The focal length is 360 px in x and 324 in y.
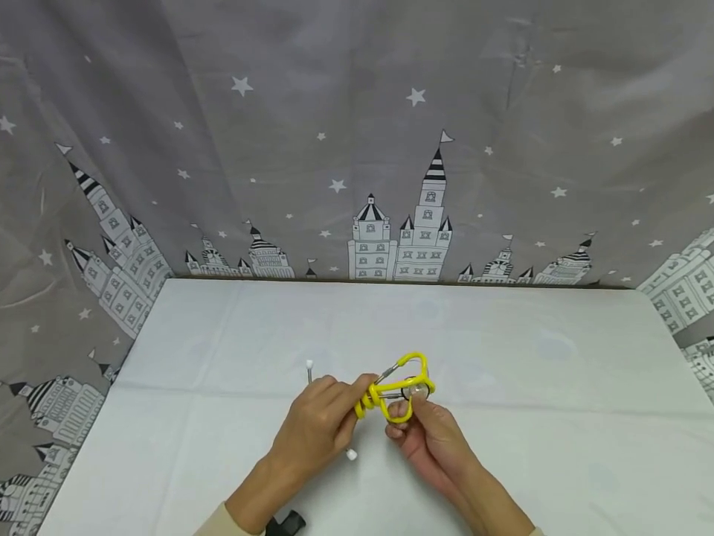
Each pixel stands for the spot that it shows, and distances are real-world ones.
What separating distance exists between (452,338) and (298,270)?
339 millimetres

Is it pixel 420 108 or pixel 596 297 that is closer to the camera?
pixel 420 108

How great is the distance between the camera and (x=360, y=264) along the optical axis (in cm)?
73.1

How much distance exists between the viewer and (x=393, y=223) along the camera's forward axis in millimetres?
639

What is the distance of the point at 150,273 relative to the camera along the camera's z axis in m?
0.721

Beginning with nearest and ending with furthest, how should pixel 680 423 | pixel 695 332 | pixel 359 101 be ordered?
pixel 359 101 → pixel 680 423 → pixel 695 332

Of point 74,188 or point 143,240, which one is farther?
point 143,240

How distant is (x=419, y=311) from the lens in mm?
723

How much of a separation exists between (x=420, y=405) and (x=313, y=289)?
393 millimetres

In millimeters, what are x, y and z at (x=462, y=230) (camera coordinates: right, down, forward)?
(190, -75, 659)

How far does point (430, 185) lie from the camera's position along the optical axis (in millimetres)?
579

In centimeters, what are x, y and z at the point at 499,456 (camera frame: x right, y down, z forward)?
(20.8, 30.6, 53.3)

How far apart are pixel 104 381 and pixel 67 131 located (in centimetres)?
44.2

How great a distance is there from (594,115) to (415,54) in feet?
0.772

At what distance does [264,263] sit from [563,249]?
563mm

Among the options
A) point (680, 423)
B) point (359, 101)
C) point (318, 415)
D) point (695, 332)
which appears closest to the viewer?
point (318, 415)

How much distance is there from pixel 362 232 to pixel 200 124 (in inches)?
12.48

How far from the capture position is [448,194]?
0.594 meters

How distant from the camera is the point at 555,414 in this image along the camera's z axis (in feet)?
1.904

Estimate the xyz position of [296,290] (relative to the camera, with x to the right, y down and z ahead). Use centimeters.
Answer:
(-13.1, 5.3, 76.4)

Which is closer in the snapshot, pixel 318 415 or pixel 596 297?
pixel 318 415

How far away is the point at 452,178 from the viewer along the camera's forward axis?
56.7 cm

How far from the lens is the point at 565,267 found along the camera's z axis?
0.695m
